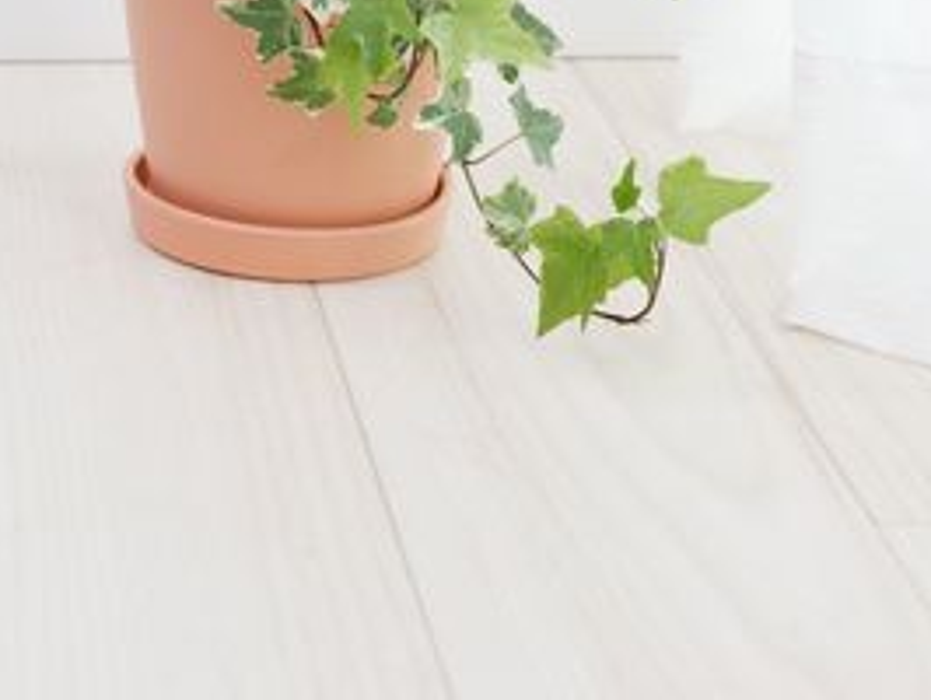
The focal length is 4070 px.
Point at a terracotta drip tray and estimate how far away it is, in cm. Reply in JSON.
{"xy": [281, 243], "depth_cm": 153.9}
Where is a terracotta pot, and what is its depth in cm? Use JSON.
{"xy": [250, 138], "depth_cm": 152.9}
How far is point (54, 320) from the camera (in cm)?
152.1
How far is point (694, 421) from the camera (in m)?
1.45
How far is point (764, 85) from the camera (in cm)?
167.3
